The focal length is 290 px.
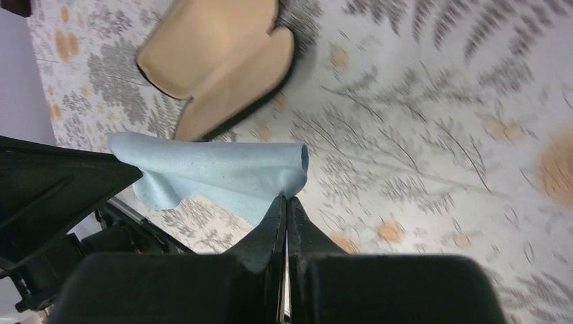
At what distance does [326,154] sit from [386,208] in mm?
61

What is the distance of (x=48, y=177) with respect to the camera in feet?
0.526

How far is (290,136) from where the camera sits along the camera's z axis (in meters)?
0.247

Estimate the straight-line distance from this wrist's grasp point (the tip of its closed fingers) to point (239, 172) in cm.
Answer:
2.9

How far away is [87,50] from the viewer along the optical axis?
40.0cm

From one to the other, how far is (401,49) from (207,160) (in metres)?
0.135

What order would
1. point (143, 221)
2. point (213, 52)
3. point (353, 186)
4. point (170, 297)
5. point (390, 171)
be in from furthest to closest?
point (143, 221) > point (213, 52) > point (353, 186) > point (390, 171) > point (170, 297)

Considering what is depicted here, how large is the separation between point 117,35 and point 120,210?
28.0 cm

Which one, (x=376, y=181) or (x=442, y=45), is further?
(x=376, y=181)

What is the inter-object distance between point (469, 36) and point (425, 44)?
22mm

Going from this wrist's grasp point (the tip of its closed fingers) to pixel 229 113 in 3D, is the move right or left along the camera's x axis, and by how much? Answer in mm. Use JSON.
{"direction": "left", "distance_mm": 44}

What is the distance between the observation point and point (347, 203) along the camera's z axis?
234 millimetres

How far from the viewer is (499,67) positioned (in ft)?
0.511

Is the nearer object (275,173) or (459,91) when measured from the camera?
(275,173)

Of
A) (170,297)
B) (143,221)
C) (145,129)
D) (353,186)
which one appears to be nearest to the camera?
(170,297)

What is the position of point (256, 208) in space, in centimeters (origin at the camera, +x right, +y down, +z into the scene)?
(-1.8, 2.4, 16.3)

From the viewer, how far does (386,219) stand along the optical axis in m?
0.219

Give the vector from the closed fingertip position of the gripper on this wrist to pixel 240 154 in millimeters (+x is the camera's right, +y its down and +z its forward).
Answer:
(-24, -23, -4)

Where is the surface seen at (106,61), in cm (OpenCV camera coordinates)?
(-24.1, -13.7, 38.1)

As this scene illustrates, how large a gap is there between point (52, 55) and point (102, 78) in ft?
0.516

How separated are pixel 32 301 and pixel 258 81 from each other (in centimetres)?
38.8

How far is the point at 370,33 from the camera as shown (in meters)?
0.187

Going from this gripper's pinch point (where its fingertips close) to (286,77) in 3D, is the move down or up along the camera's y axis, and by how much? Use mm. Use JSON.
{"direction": "up", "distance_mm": 74}

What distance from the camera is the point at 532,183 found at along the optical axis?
16.2cm

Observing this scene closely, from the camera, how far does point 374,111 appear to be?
201mm

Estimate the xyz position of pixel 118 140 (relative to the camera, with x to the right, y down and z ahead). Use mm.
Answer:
(-104, -16, 177)

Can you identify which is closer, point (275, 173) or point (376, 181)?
point (275, 173)
